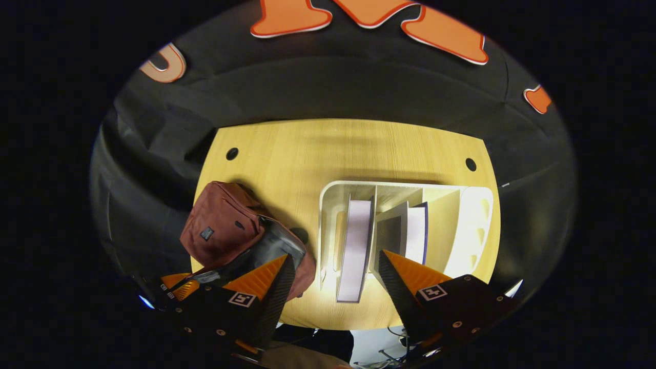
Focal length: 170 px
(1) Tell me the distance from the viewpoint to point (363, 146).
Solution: 47.9cm
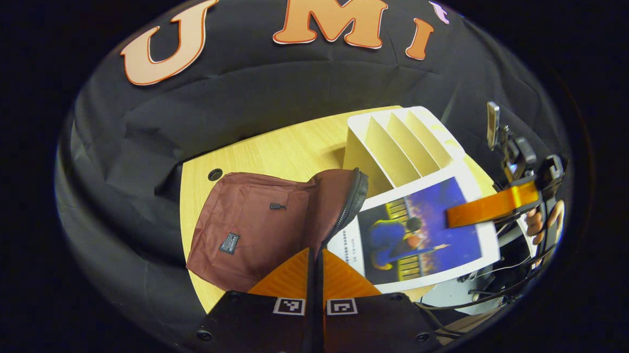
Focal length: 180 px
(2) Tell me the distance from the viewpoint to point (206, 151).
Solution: 55.2cm
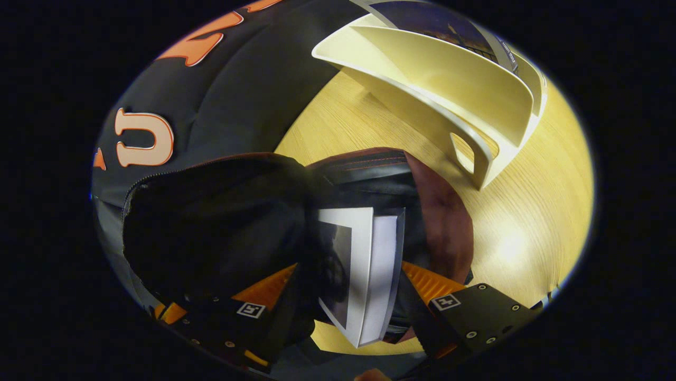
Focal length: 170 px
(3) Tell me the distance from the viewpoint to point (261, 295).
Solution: 8.3cm
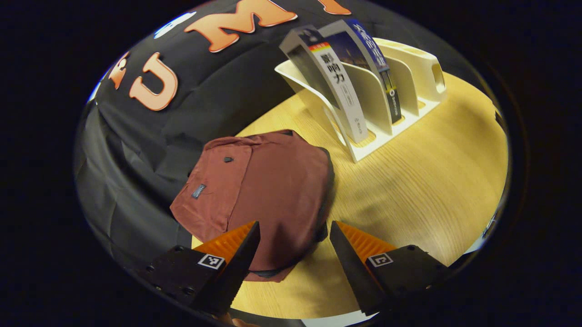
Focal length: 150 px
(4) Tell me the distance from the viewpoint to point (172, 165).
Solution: 57.4cm
